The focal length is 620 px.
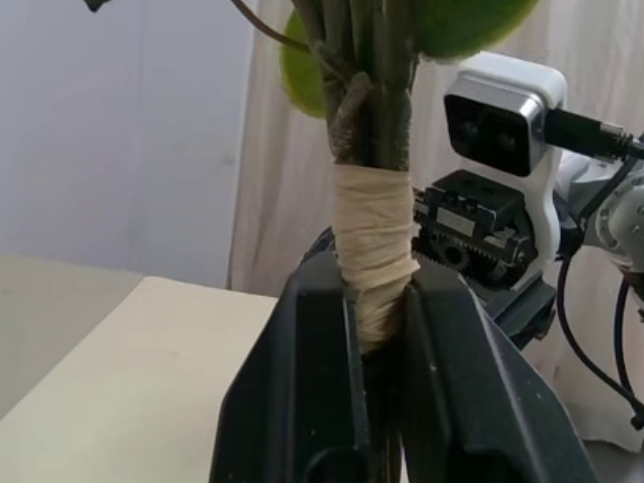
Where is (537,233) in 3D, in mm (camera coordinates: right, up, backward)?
(91, 3, -263)

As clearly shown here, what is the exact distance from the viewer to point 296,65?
97 mm

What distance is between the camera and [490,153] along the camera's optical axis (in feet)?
0.844

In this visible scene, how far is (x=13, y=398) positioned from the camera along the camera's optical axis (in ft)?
1.601

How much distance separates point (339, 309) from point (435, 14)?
0.040 m

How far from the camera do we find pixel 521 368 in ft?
0.230

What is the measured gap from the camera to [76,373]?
537 millimetres

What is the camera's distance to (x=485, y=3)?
0.079 m

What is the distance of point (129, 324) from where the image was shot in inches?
25.39

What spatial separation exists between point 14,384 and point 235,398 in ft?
1.694

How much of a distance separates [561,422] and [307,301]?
3.1 cm

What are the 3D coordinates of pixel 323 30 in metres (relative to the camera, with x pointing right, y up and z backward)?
(0.000, 0.029, -0.083)

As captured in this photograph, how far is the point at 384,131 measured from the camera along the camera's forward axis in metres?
0.078

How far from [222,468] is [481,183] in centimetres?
22.3

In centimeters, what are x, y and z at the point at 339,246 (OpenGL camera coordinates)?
(0.2, -0.1, -8.1)

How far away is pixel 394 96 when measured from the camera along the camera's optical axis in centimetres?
7.8

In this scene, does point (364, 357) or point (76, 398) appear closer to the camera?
point (364, 357)

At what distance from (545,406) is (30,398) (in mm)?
510

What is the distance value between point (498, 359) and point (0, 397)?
1.687ft
